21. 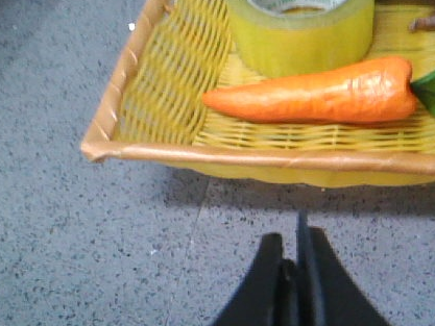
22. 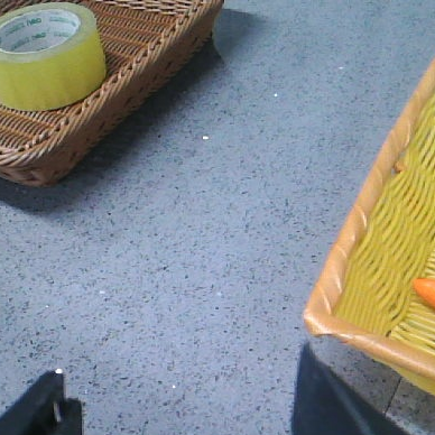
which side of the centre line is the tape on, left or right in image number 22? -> left
